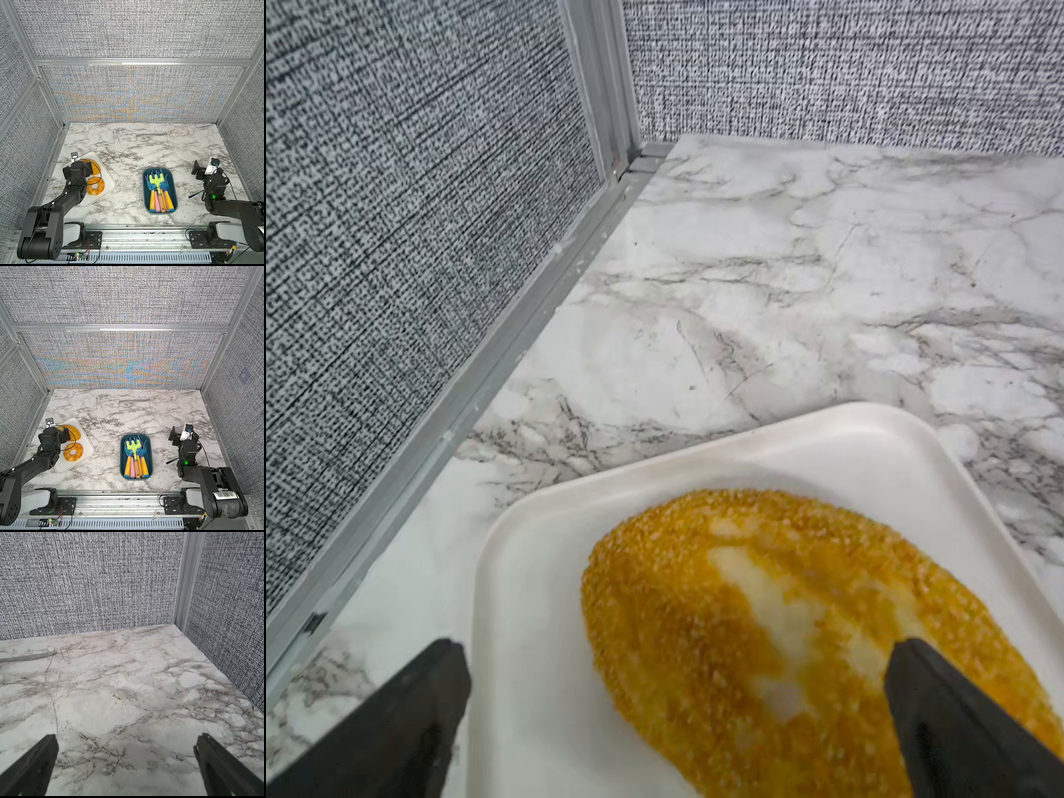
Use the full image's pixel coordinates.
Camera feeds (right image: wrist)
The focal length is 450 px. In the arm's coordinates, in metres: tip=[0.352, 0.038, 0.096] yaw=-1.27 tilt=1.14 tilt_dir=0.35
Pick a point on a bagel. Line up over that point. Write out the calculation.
Bagel: pixel (705, 607)
Going straight down, the gripper lands at: (680, 687)
Gap right in the image: about 0.009 m
Gap up in the image: about 0.018 m
Image right, in the arm's axes = (cos(yaw), sin(yaw)) = (cos(-1.27), sin(-1.27)) = (0.296, -0.955)
Image up, in the arm's axes = (-sin(yaw), cos(yaw)) = (0.955, 0.296)
Move = gap right * image right + gap up * image up = 0.009 * (0.296, -0.955) + 0.018 * (0.955, 0.296) = (0.020, -0.003) m
Target = tip + move = (0.352, 0.038) + (0.020, -0.003) = (0.372, 0.035) m
Distance to move = sqrt(0.020^2 + (-0.003)^2) = 0.02022 m
Lined up before the move (within 0.02 m)? 0.02022 >= 0.02, so no
